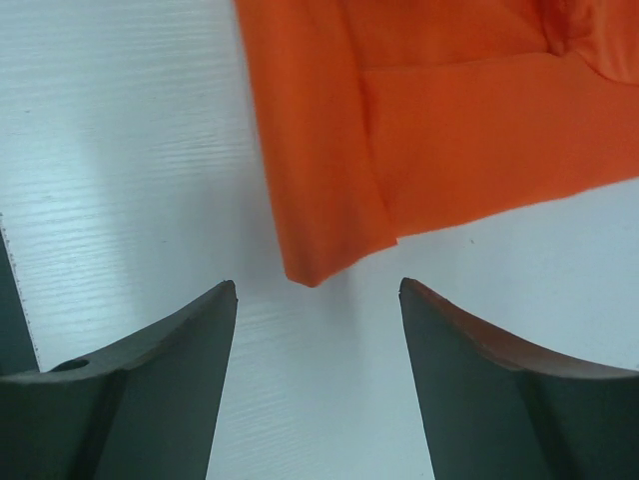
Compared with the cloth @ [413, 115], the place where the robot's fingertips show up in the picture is lower.
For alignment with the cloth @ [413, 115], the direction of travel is right.
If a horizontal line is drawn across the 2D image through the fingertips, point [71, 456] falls below it.
